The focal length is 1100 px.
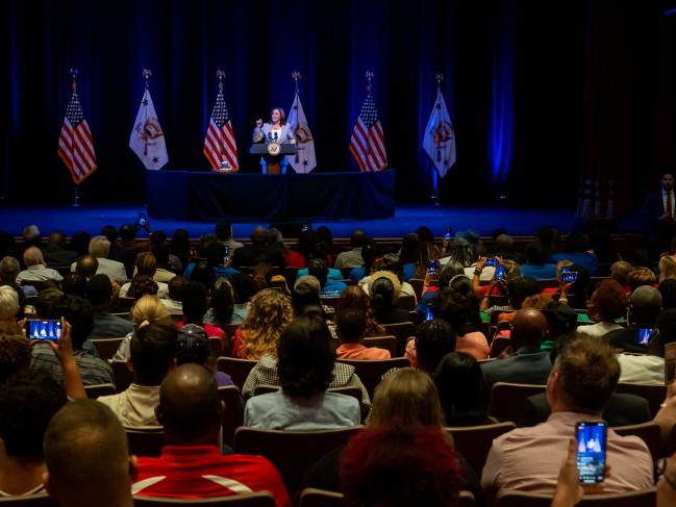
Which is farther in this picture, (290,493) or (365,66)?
(365,66)

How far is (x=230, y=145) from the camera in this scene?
17350mm

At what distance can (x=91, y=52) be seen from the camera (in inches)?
717

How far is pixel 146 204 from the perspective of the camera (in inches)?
662

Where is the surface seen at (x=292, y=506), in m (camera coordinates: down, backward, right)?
(0.74, -3.22, -0.13)

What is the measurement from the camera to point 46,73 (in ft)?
58.8

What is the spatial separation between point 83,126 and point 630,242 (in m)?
9.54

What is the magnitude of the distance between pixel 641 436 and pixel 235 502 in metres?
1.51

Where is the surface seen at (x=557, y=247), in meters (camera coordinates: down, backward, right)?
(-0.06, -10.34, 2.03)

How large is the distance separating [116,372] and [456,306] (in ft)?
5.48

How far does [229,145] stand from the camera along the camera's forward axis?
682 inches

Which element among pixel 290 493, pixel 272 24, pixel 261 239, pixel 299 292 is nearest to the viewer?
pixel 290 493

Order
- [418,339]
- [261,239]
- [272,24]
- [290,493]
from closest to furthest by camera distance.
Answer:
[290,493]
[418,339]
[261,239]
[272,24]

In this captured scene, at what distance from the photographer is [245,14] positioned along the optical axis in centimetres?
1880

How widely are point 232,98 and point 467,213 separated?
4.82 meters

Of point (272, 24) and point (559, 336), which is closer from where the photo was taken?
point (559, 336)

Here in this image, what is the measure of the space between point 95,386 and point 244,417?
681 millimetres

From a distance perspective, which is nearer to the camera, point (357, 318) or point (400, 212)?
point (357, 318)

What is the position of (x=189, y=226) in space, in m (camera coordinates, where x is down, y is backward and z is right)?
(-0.35, -14.36, -1.95)

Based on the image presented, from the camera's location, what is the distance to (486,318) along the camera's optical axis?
692 cm

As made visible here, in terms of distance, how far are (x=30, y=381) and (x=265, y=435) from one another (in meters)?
0.88

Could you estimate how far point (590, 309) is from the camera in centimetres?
578

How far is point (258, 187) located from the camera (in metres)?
14.5
